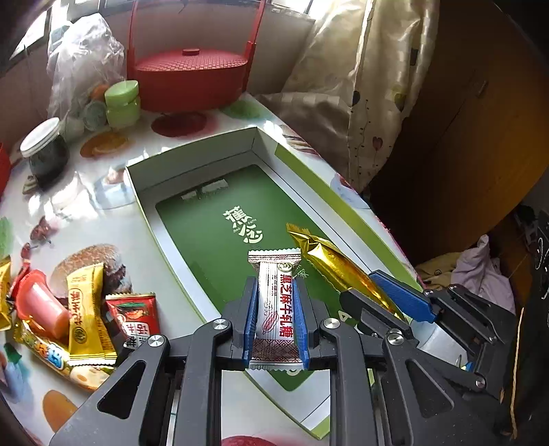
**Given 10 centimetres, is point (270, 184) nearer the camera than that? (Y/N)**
N

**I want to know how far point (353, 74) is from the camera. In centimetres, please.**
41.8 centimetres

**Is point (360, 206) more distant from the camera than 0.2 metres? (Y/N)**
Y

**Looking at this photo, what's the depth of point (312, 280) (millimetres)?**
167 millimetres

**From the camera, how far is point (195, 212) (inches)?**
7.0 inches

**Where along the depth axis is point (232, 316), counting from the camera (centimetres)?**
8.5 centimetres

